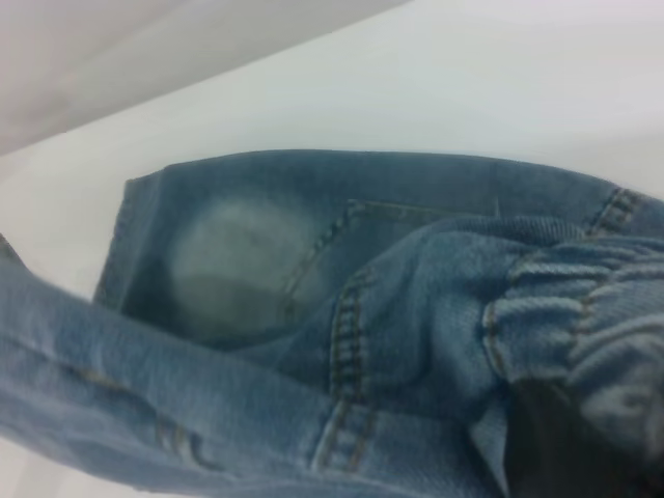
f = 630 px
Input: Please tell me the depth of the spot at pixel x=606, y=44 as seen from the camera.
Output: 0.309 meters.
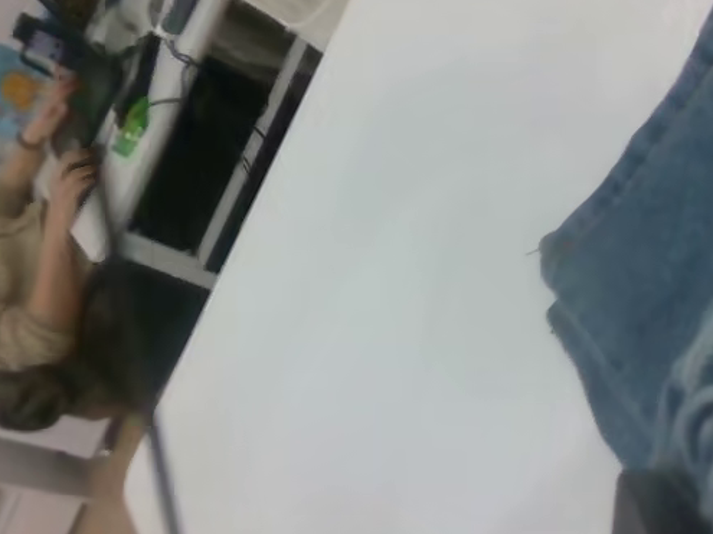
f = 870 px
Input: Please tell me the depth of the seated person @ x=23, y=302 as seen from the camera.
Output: 1.889 meters.
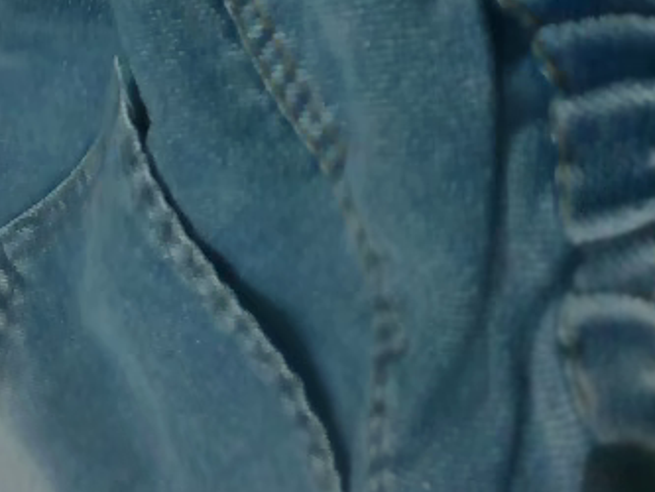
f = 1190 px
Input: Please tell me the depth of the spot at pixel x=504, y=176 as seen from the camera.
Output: 0.132 meters.
